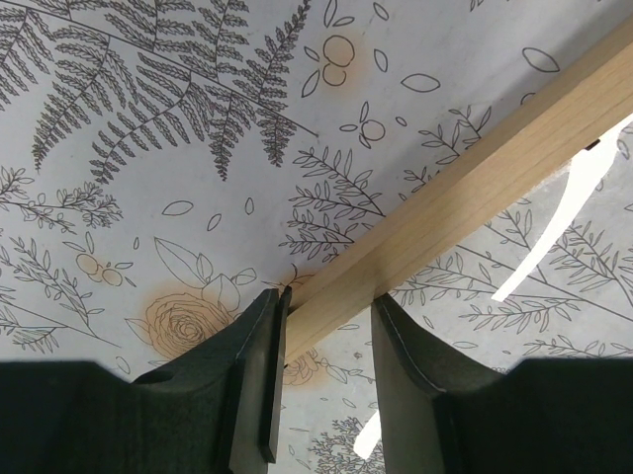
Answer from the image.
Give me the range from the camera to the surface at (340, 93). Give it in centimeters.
12.3cm
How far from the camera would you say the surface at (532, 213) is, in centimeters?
13.1cm
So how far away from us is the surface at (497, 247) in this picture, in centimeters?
13.9cm
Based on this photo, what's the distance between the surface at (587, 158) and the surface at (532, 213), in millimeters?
22mm
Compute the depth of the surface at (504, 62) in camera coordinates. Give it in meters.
0.112m
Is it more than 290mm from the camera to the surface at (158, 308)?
No
